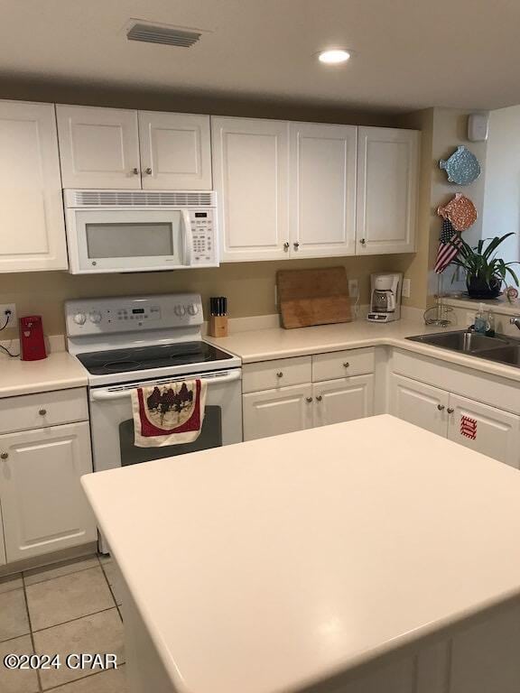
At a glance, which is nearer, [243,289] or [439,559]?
[439,559]

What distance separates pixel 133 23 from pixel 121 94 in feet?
3.68

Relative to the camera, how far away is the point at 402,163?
3588mm

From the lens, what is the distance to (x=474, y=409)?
2830 mm

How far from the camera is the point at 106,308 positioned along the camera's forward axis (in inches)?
122

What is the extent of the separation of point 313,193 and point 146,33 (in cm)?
149

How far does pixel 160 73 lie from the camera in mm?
2633

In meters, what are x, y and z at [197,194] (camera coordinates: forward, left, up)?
(2.97, 0.32, 0.77)

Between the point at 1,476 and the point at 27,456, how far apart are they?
0.44ft

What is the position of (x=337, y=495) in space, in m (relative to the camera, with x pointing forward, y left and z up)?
(1.38, -0.18, -0.35)

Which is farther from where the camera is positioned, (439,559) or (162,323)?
(162,323)

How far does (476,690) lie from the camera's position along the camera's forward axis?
1.17m

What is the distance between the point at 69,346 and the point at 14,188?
0.83 meters

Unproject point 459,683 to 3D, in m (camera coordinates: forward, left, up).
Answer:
(1.13, -0.39, -0.65)

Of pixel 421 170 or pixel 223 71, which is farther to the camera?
pixel 421 170

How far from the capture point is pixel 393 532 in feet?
3.96

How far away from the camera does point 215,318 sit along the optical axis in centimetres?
341

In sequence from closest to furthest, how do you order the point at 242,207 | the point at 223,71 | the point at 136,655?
the point at 136,655
the point at 223,71
the point at 242,207

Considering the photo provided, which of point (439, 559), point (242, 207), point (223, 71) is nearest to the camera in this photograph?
point (439, 559)

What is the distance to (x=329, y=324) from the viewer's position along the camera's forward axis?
3.74 m

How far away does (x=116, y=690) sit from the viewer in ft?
6.66

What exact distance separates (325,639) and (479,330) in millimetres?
2809

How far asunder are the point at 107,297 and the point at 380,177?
1.77 meters
